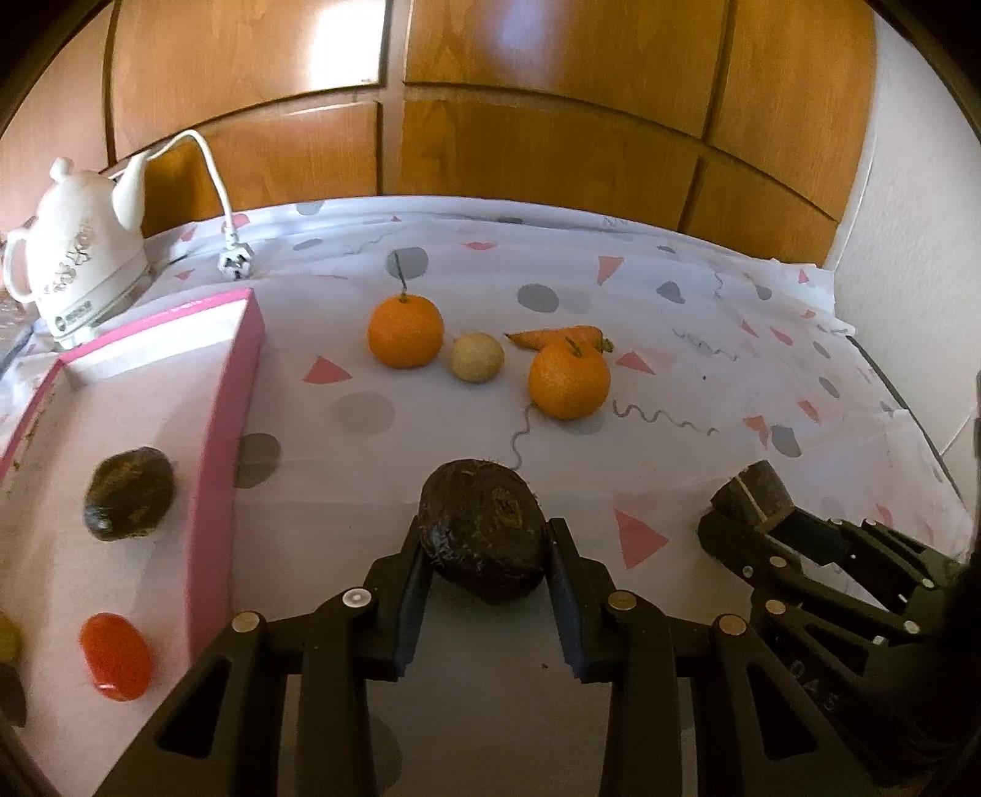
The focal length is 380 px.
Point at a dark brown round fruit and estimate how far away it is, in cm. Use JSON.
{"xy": [485, 528], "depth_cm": 9.4}
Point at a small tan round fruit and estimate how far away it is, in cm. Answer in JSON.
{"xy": [477, 357], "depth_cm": 18.0}
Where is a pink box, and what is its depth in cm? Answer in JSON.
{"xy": [227, 417], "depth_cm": 12.6}
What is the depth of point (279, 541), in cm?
11.5
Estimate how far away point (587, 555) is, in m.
0.13
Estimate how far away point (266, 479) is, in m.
0.13
